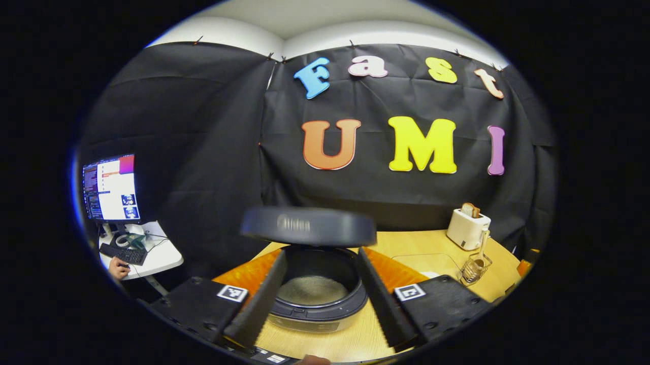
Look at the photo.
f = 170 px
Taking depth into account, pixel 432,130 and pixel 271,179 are 34 in apart.
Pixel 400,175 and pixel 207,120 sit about 39 in from each other.
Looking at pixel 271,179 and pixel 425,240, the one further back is pixel 271,179.
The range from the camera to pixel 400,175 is 26 in.
